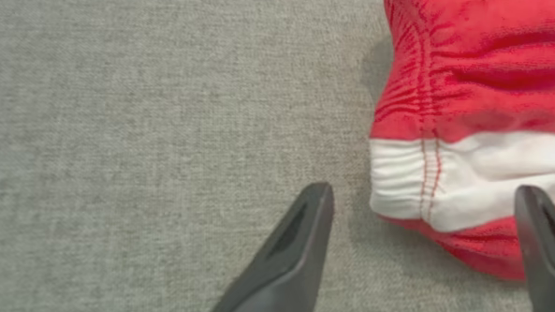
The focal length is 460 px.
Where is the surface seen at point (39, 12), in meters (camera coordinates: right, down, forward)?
(-0.079, -0.049, 0.181)

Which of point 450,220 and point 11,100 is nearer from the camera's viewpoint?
point 450,220

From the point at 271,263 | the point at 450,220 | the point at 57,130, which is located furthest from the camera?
the point at 57,130

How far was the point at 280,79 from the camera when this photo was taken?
16.4cm

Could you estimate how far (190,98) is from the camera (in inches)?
6.17

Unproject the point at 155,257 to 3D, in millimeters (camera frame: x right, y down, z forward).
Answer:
(-29, 25, 124)

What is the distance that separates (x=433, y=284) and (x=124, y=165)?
91 mm

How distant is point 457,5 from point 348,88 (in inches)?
2.15

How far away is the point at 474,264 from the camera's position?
0.115 meters

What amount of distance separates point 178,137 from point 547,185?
0.350ft

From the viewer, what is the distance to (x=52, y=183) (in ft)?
0.448

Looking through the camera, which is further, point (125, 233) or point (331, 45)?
point (331, 45)

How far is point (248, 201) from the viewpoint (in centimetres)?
13.3

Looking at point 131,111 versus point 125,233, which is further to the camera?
point 131,111

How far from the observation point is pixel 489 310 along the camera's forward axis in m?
0.113

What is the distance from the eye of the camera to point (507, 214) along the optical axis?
0.353 feet

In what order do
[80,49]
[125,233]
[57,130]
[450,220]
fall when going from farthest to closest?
[80,49] > [57,130] > [125,233] > [450,220]

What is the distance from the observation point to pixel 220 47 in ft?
0.567

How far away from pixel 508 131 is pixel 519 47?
2.2 cm

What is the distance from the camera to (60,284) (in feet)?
0.394

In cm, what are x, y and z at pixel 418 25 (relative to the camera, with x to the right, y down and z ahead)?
(3.8, -3.6, 12.0)
